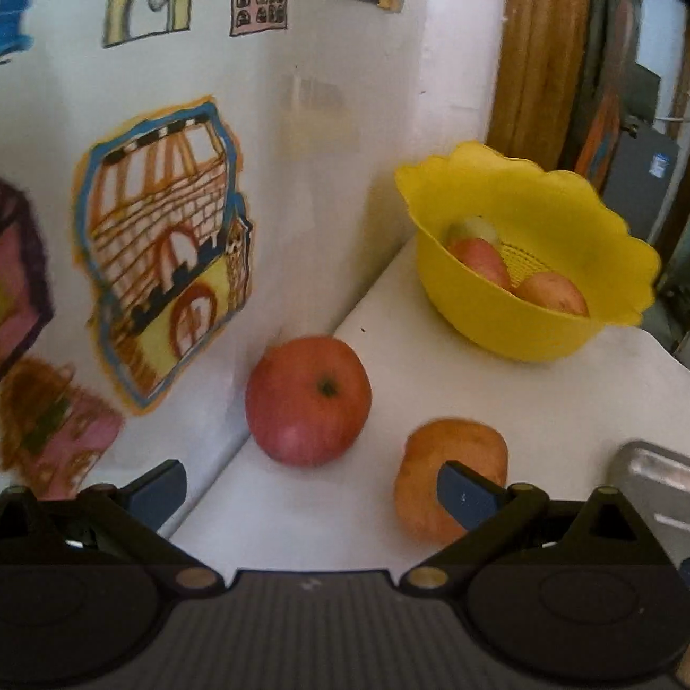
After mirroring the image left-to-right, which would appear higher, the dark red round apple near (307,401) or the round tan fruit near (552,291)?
the round tan fruit
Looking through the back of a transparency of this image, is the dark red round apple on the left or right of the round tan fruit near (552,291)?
right
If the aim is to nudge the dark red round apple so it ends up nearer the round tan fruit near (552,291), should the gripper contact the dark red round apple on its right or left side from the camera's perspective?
left
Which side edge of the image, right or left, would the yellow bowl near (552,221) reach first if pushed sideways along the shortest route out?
right
